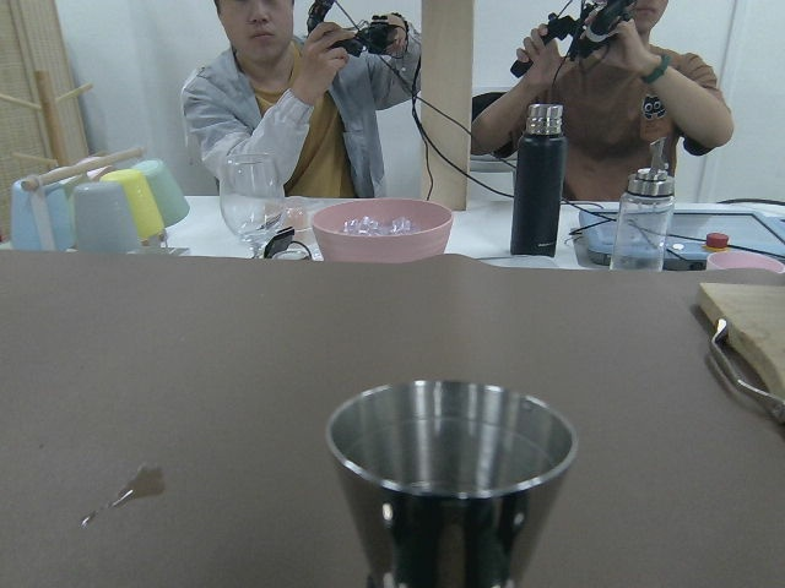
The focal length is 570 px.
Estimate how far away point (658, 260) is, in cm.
67.4
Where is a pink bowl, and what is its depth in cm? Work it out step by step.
Position in the image: (407, 250)
Edge pixels: (313, 230), (449, 230)
Size in the image = 449 − 313 = 136 px
True size ≈ 17.5 cm
Distance from the camera = focal length × true size / size in the image = 570 × 17.5 / 136 = 73.3 cm
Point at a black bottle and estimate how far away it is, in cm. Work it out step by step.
Position in the image: (543, 143)
Edge pixels: (516, 177), (562, 181)
Size in the image = √((562 − 516)² + (181 − 177)²) = 46 px
True size ≈ 6.6 cm
Distance from the camera = focal length × true size / size in the image = 570 × 6.6 / 46 = 81.8 cm
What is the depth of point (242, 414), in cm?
35.2
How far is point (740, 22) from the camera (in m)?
2.073
